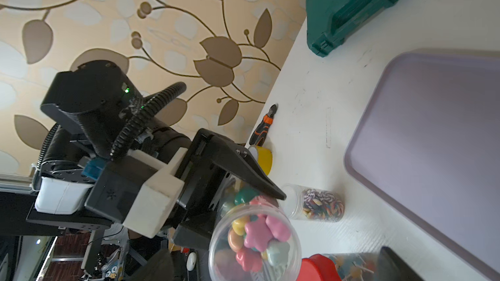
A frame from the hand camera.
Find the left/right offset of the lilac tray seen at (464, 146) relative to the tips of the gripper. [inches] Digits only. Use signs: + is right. 9.7
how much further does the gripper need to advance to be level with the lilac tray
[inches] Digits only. 7.3
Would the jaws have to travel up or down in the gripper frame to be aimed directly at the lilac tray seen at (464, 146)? down
